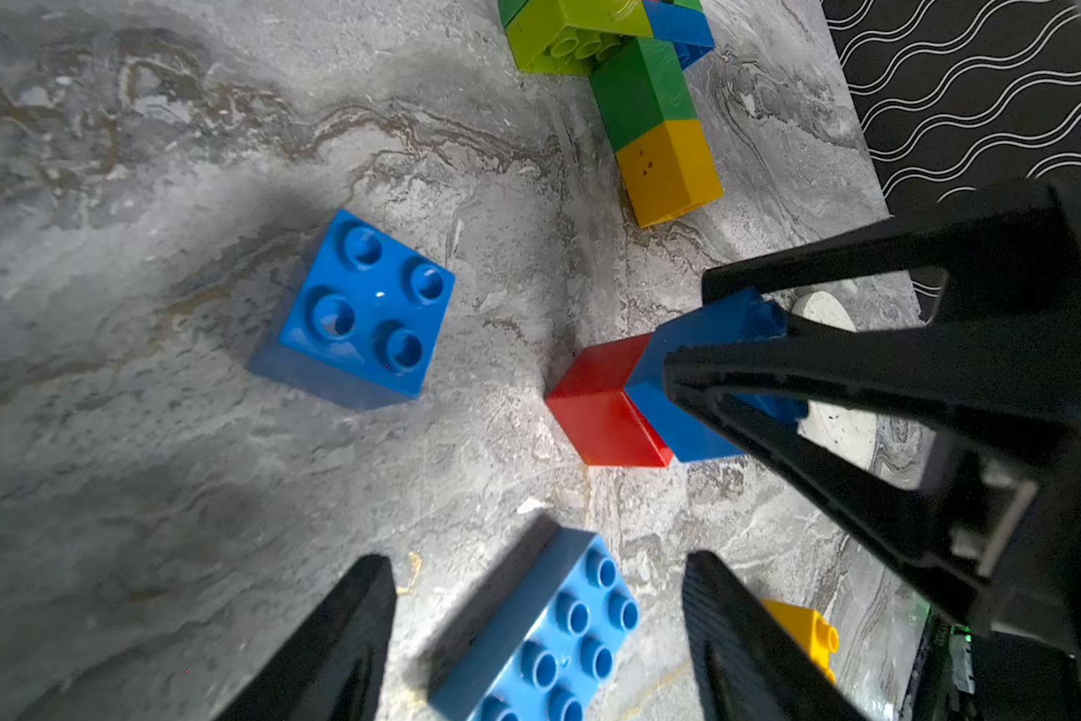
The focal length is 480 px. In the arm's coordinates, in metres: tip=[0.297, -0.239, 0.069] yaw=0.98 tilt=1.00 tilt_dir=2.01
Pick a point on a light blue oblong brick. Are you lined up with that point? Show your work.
Light blue oblong brick: at (535, 655)
Going straight down, the gripper lands at: (416, 554)
Error right in the picture: about 0.028 m
Error up in the picture: about -0.025 m
Picture right, in the arm's axes = (cos(yaw), sin(yaw)) = (cos(0.98), sin(0.98)) = (0.557, 0.830)
Picture up, in the arm's axes = (-sin(yaw), cos(yaw)) = (-0.830, 0.557)
Move = error right * picture right + error up * picture up = 0.028 * (0.557, 0.830) + (-0.025) * (-0.830, 0.557) = (0.036, 0.009) m
Goal = tip + move = (0.297, -0.239) + (0.036, 0.009) = (0.333, -0.230) m
Distance to move = sqrt(0.036^2 + 0.009^2) = 0.037 m
Lined up (within 0.02 m)? 0.037 >= 0.02, so no
